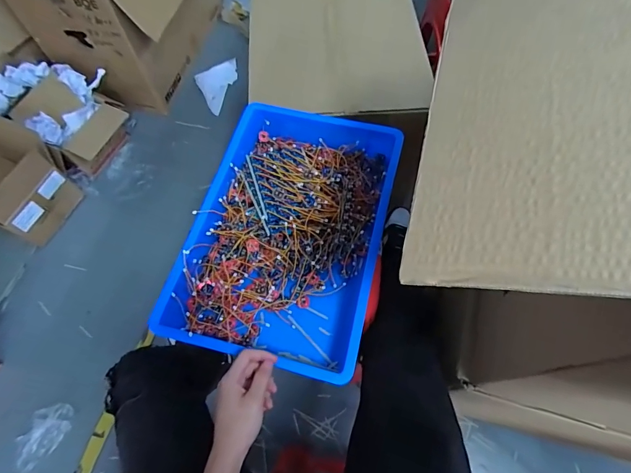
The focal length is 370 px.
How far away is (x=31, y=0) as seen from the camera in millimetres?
1137

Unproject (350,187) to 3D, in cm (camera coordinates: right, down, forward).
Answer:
(6.0, -8.3, 63.5)

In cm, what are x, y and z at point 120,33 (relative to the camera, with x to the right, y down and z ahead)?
(-58.1, -60.5, 111.5)

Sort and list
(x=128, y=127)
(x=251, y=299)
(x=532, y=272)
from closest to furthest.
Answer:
(x=532, y=272) → (x=251, y=299) → (x=128, y=127)

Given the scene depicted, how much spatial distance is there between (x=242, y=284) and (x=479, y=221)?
426 millimetres

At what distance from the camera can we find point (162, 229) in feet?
4.16

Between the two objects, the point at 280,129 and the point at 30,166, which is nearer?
the point at 280,129

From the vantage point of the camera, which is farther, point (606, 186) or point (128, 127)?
point (128, 127)

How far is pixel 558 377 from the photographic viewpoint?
37.3cm

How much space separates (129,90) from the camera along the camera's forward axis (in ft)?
4.27

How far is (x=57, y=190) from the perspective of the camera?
1120 millimetres

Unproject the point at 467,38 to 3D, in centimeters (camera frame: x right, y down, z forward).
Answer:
(13.7, -17.9, 33.9)

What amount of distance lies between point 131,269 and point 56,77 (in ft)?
2.20

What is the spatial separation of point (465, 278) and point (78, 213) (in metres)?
1.28

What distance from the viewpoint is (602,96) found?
0.25 meters

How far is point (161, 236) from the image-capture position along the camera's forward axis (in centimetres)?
126.7

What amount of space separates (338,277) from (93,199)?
99.7 cm

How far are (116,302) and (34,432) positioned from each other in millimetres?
372

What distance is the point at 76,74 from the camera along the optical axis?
1192 mm

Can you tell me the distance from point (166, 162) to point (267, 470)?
103.6cm

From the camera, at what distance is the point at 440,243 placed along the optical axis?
257mm

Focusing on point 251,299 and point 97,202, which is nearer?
point 251,299

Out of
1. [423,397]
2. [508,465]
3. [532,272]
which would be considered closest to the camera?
[532,272]
